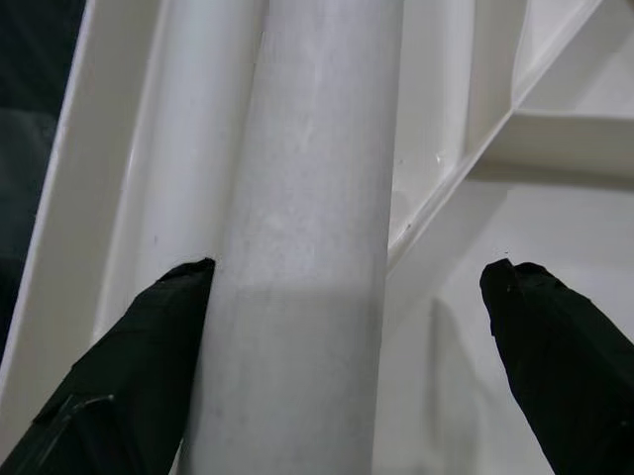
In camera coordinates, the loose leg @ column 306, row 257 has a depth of 75 mm.
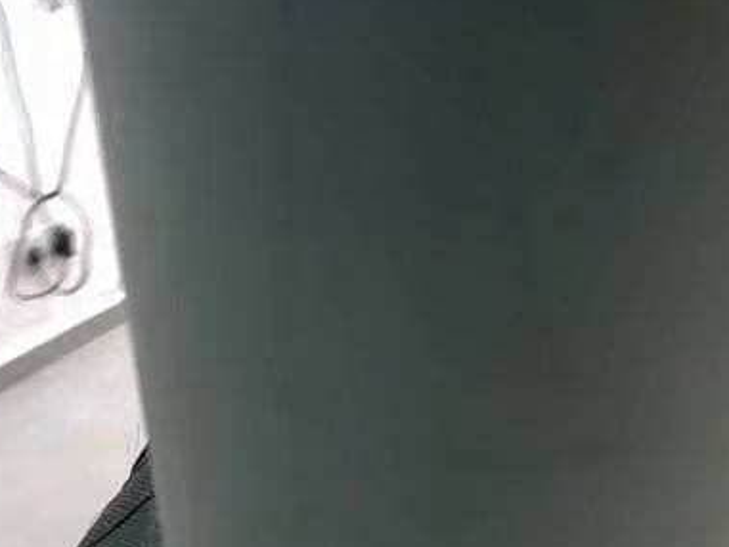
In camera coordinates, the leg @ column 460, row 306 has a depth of 38 mm.
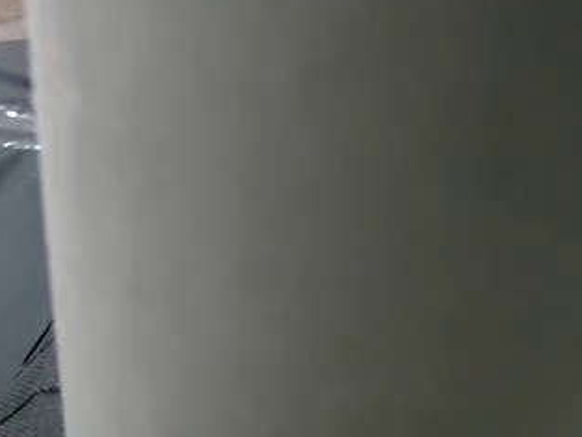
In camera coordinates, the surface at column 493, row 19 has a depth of 39 mm.
